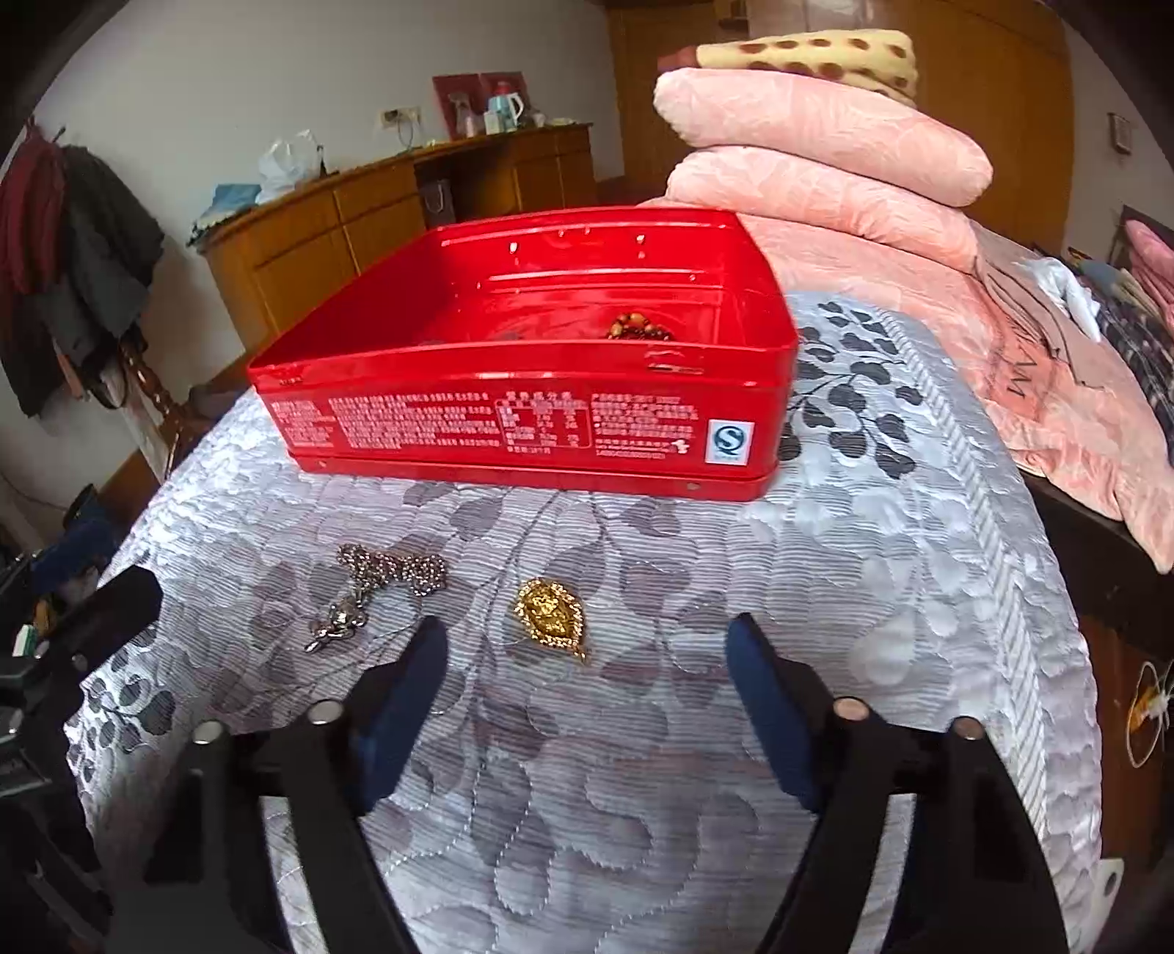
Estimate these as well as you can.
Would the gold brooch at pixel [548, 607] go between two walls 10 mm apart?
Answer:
No.
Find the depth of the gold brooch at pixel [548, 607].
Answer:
Approx. 144 mm.
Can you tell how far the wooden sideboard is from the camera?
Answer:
Approx. 1057 mm.
